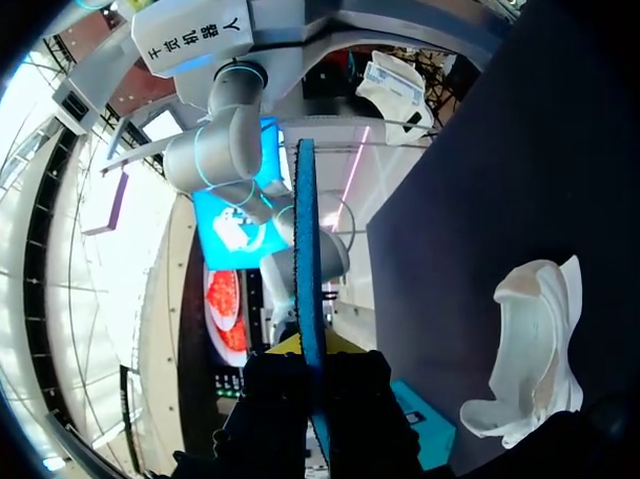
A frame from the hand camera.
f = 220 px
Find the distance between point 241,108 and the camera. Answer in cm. About 33.2 cm.
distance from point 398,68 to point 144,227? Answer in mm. Around 5527 mm, point to point.
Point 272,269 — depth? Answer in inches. Looks like 16.2 in.
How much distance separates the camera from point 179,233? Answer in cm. About 521.1 cm from the camera.
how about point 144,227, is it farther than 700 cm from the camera No
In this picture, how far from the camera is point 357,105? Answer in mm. Depth: 1653 mm.
